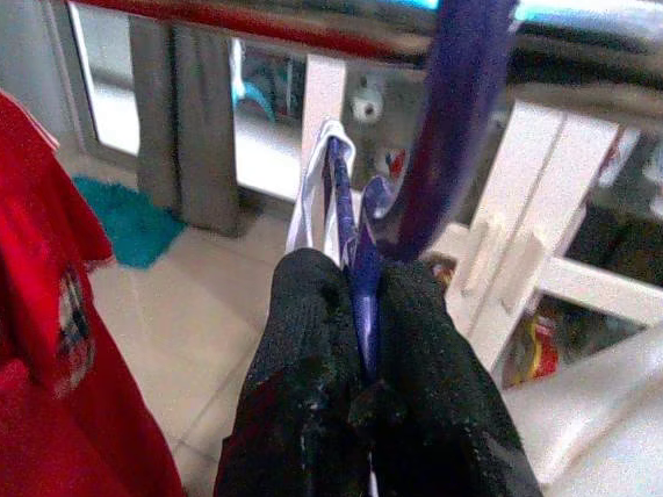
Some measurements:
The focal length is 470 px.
**Give me the direct distance from pixel (x=187, y=139) to pixel (x=621, y=367).
1) 1.150 m
2) 0.175 m
3) 0.328 m
4) 0.614 m**
1) 1.150 m

**Tell me how far into the scene pixel (x=595, y=437) sits, measured from the camera.
1) 0.667 m
2) 0.249 m
3) 0.408 m
4) 1.090 m**
2) 0.249 m

**So how far is pixel (x=595, y=437) from pixel (x=221, y=388)?
1) 0.240 m
2) 1.772 m
3) 0.910 m
4) 0.467 m**
3) 0.910 m

**Depth order question: does pixel (x=274, y=330) come after pixel (x=224, y=112) going away from the camera?
1) Yes
2) No**
2) No

**Estimate how far pixel (x=224, y=112) lies from pixel (x=274, y=330) in the physical scene.
1) 0.279 m
2) 0.580 m
3) 1.205 m
4) 0.134 m**
3) 1.205 m

**What's the range from the camera to pixel (x=503, y=211)?
1) 1.041 m
2) 2.378 m
3) 0.689 m
4) 1.574 m**
3) 0.689 m

